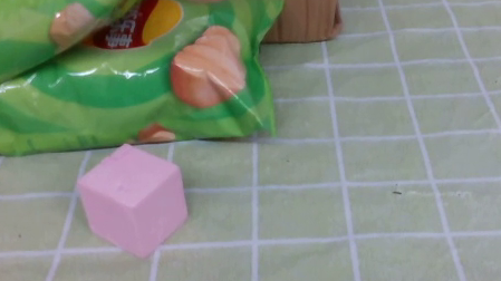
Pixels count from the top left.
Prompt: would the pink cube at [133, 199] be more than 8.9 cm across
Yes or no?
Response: No.

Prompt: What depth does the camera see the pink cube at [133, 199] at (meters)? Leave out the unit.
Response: 0.308

